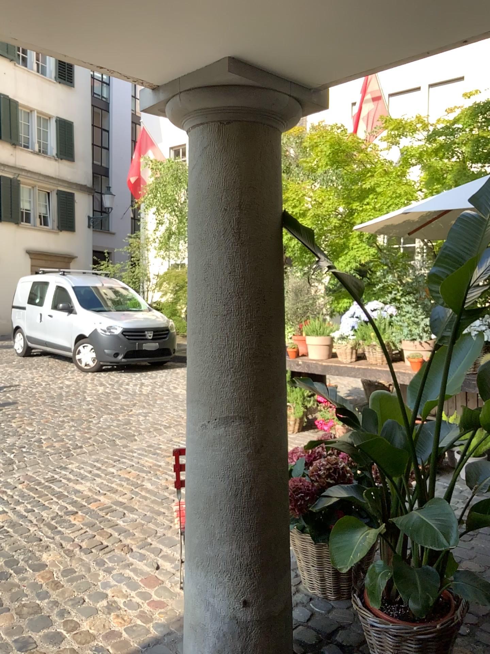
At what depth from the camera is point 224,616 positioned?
74.6 inches

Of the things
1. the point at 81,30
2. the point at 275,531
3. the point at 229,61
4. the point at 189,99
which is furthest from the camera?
the point at 275,531

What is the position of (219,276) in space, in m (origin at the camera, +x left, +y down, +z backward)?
(0.09, -0.17, -1.86)

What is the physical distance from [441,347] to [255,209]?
95 centimetres

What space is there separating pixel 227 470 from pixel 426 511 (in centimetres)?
67

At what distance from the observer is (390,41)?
153 centimetres

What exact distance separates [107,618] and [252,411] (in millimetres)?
1356

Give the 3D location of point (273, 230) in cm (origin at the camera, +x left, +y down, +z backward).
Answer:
(-10, -33, -192)

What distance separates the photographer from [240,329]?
1.87 m

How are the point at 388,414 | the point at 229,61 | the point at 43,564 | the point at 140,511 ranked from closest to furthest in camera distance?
1. the point at 229,61
2. the point at 388,414
3. the point at 43,564
4. the point at 140,511

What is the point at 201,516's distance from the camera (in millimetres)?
1935

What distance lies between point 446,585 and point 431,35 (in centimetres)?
180

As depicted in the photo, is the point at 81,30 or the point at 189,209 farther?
the point at 189,209

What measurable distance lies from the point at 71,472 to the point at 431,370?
126 inches

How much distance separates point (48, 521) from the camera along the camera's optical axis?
3.52 metres

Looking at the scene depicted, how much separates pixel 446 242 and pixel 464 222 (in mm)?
96

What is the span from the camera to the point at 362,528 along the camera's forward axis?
1738 millimetres

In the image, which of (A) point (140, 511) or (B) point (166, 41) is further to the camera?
(A) point (140, 511)

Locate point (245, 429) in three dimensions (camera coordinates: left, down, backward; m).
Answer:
(0.00, 0.36, -1.88)

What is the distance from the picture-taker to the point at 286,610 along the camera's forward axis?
2006mm

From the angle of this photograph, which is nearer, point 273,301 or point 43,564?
point 273,301

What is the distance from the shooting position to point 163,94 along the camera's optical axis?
6.06 feet

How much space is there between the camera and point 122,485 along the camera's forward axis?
4.07m
